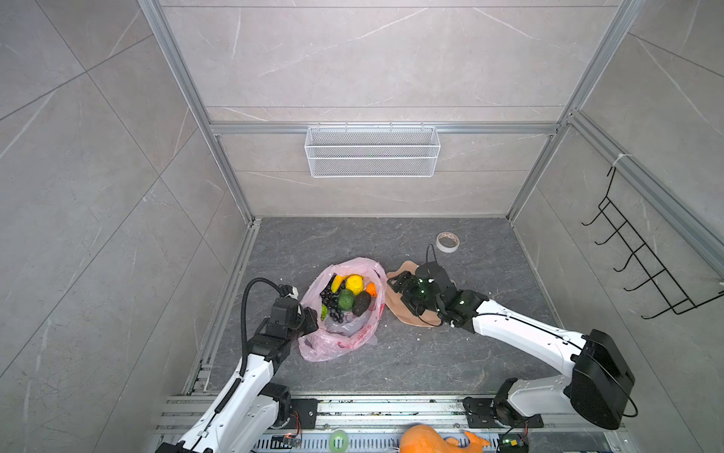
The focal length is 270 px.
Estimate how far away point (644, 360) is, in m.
0.68
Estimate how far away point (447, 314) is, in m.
0.60
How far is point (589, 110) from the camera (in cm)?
84.7
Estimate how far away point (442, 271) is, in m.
0.61
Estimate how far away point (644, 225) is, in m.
0.68
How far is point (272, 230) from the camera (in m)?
1.19
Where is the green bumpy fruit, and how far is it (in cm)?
(346, 299), 91.3 cm
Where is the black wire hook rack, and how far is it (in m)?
(646, 258), 0.683 m
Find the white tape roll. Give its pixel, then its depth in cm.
(442, 247), 110.9 cm
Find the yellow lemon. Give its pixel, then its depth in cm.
(355, 282), 95.5 cm
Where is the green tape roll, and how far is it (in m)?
(338, 441), 0.717 m
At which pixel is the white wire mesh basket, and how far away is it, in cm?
(409, 156), 89.3 cm
